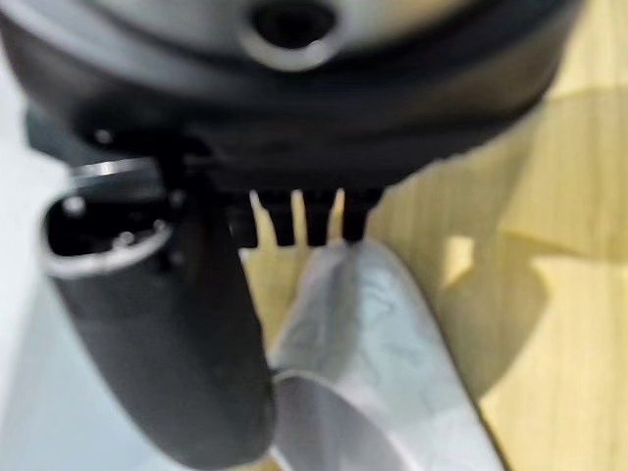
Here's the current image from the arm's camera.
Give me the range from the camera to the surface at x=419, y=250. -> Estimated at 16.3 centimeters.
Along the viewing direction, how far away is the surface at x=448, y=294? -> Approximately 13.9 centimeters.
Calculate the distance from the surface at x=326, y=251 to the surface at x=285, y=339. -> Straight line: 4.5 centimeters.
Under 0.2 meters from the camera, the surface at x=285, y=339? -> yes
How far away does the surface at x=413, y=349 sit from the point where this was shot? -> About 12.1 centimeters from the camera.
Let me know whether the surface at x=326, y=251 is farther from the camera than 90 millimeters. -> yes
